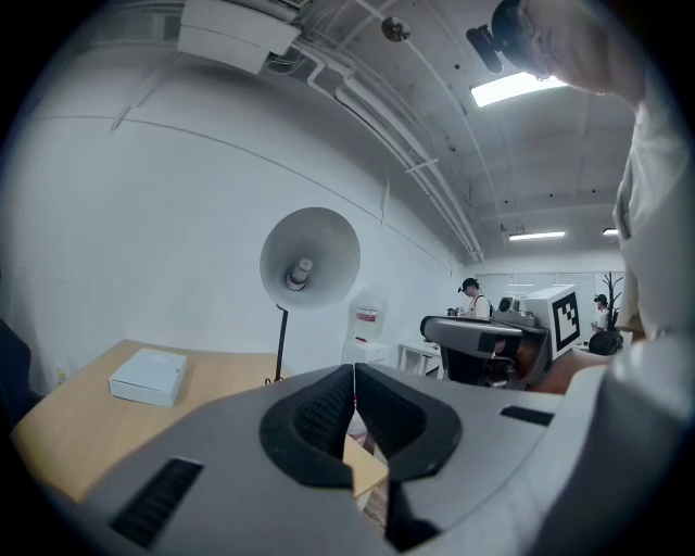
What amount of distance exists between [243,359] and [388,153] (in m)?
2.848

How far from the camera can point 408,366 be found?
217.0 centimetres

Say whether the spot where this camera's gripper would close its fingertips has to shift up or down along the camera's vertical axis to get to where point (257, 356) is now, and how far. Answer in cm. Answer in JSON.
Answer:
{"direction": "down", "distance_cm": 44.6}

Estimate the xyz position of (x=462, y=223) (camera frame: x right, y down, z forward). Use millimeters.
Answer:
(2064, -1047, 2599)

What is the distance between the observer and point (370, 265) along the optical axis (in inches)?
66.07

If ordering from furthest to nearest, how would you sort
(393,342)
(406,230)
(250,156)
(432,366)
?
1. (432,366)
2. (406,230)
3. (393,342)
4. (250,156)

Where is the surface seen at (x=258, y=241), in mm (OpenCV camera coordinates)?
(-618, -258, 1010)

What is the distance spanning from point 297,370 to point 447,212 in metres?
2.842

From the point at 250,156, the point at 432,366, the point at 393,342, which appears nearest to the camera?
the point at 250,156

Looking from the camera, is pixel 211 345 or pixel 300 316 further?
pixel 300 316

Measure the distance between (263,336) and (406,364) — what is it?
1975mm

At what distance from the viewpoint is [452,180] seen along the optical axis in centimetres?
232.6

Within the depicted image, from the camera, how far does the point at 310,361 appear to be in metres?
1.233

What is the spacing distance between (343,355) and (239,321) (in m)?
0.928

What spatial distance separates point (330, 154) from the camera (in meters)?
1.377

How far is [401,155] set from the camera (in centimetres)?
148.3

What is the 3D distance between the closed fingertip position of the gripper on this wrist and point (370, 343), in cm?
137.6

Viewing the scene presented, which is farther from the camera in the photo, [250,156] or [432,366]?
[432,366]

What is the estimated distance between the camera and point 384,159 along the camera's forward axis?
193.0 centimetres

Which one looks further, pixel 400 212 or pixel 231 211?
pixel 400 212

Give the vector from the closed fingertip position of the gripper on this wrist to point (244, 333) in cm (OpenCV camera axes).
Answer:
(-69.9, 30.3, 82.7)

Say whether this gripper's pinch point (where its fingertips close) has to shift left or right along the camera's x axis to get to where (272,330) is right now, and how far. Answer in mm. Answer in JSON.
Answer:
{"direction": "left", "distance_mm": 556}

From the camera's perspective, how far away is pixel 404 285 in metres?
2.071

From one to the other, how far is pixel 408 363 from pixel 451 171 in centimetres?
323.6

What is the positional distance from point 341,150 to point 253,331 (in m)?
1.871

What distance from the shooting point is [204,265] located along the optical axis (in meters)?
0.792

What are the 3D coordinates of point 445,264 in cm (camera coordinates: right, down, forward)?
(199.0, -31.9, 313.0)
